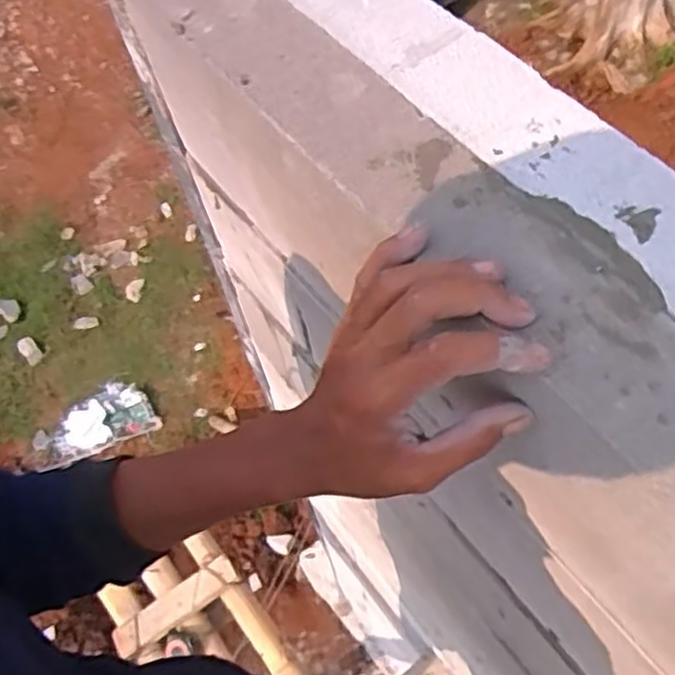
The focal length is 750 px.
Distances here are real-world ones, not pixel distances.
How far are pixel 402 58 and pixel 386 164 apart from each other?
89 millimetres

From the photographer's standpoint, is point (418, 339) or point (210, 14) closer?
point (418, 339)

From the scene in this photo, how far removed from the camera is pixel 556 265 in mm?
391

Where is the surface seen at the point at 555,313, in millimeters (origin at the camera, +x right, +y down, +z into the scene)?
(110, -13, 378)

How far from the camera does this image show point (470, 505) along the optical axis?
628 mm

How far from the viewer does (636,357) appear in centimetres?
36.2

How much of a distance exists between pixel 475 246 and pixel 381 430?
11.0 centimetres

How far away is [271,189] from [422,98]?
0.149 metres

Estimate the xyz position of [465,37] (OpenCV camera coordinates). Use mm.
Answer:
(84, -197, 477)

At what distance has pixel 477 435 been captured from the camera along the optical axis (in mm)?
395

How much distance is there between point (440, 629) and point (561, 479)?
1.014 metres

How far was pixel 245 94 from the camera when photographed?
0.481 m

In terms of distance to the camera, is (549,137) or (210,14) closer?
(549,137)

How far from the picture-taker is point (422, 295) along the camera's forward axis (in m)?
0.366

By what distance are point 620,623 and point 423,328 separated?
26.1 centimetres

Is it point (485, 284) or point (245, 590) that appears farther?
point (245, 590)

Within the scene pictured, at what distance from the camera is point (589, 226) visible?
402 mm

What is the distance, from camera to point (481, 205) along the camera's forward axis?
41.4 cm

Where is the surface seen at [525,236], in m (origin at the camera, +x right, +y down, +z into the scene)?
(0.102, -0.055, 0.401)

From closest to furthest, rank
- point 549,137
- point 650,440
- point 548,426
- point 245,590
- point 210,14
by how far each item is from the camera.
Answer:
point 650,440 < point 548,426 < point 549,137 < point 210,14 < point 245,590

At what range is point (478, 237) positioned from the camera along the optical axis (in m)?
0.401

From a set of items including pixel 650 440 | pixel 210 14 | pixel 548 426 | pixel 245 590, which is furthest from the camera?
pixel 245 590

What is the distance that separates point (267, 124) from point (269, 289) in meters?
0.353
